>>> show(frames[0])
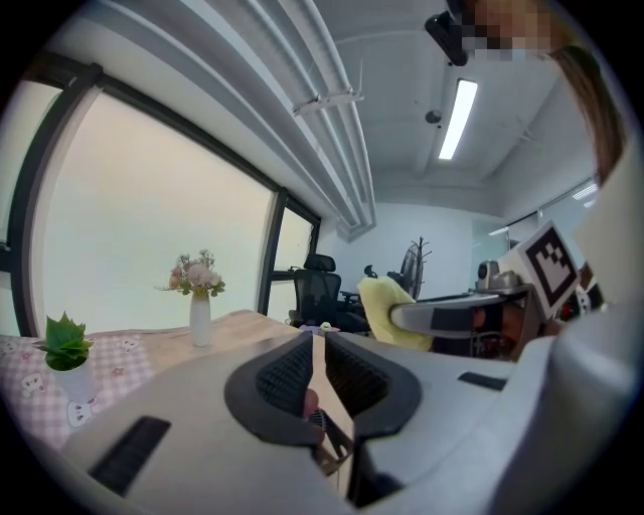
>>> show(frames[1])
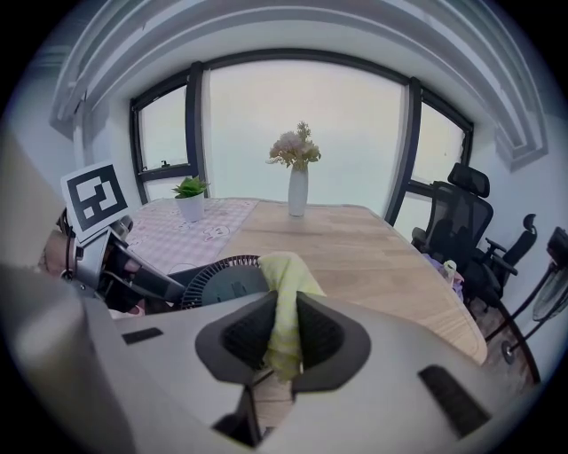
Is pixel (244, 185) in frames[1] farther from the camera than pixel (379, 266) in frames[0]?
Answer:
no
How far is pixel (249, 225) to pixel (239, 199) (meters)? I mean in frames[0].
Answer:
0.2
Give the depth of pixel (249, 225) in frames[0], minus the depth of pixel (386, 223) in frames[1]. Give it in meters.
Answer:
0.7
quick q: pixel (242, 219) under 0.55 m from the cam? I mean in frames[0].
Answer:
no
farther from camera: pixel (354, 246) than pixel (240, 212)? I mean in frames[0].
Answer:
yes
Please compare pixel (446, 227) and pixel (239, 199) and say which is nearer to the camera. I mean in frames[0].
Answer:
pixel (239, 199)
